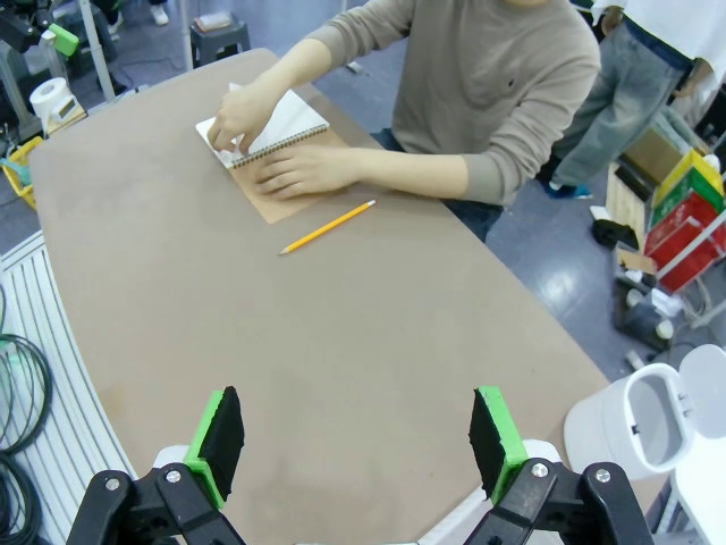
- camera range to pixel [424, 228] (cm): 63.9
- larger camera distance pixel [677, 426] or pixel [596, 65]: pixel [596, 65]
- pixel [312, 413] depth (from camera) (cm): 47.7
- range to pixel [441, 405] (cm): 50.2
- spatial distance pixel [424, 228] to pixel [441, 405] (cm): 27.6
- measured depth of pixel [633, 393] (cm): 45.9
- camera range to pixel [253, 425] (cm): 45.9
